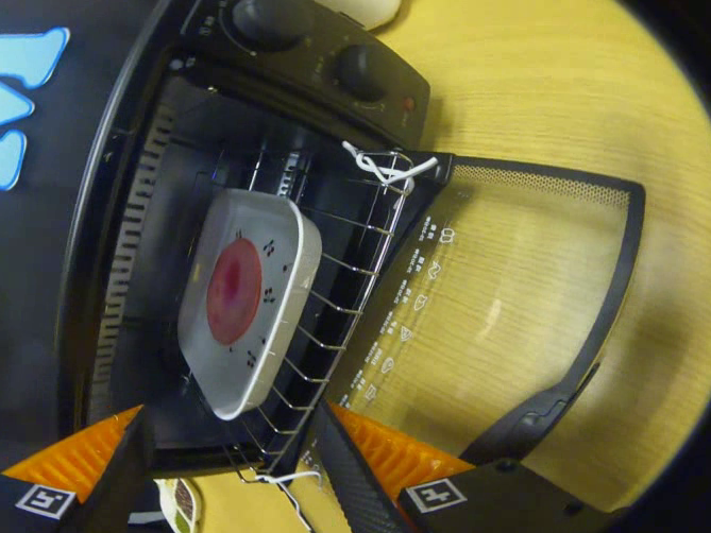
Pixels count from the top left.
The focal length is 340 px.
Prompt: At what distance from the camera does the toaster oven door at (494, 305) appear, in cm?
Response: The camera is 16.6 centimeters from the toaster oven door at (494, 305).

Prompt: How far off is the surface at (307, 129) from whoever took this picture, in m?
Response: It's about 0.166 meters away.

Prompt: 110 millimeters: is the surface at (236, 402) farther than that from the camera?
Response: yep

